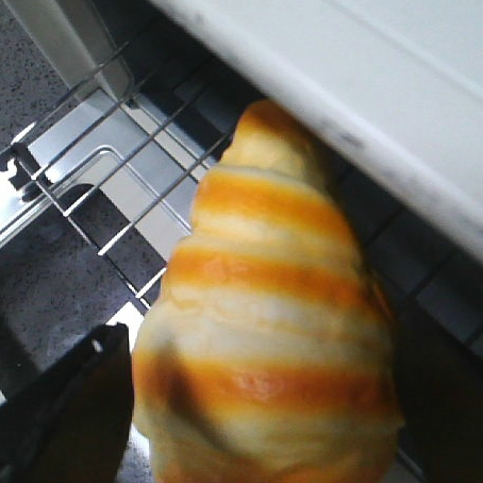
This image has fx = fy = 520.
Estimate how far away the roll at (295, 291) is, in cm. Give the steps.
True span ≈ 6.0 cm
Edges: (161, 291), (380, 291)
Apparent span = 380 - 161 = 219 px
Depth = focal length · true span / apparent span = 520 · 6.0 / 219 = 14.2 cm
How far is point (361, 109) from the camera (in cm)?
6.1
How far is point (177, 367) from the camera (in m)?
0.13
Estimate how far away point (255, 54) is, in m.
0.07
